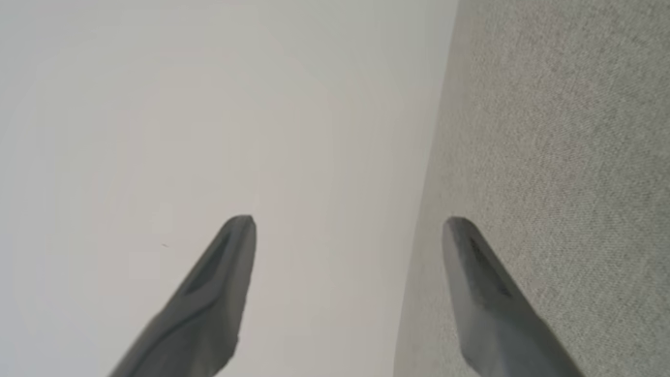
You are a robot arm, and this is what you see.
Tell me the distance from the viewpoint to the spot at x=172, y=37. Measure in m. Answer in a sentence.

The camera is 0.527m from the spot at x=172, y=37.

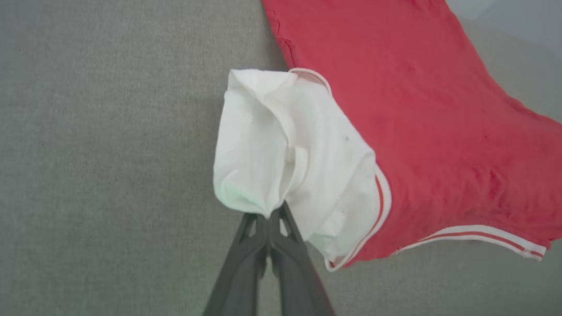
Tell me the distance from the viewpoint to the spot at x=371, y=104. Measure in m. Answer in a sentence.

The camera is 0.258m from the spot at x=371, y=104.

